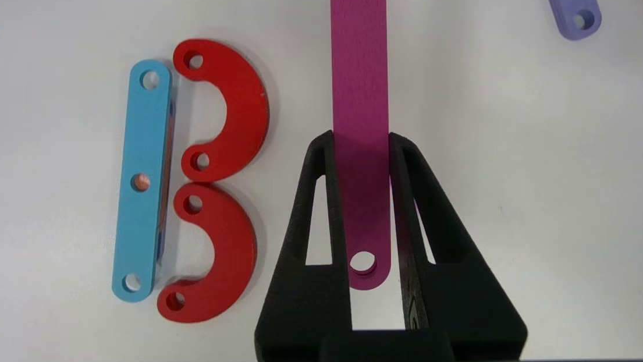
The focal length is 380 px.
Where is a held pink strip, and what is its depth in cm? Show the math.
Position in the image: (359, 71)
Edge pixels: (333, 123), (388, 122)
Size in the image = √((388 − 333)² + (123 − 122)²) = 55 px
True size ≈ 1.8 cm
Distance from the camera = focal length × true size / size in the image = 380 × 1.8 / 55 = 12.4 cm
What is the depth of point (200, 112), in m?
0.20
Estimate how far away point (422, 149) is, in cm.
19.6
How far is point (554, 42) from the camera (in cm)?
19.5
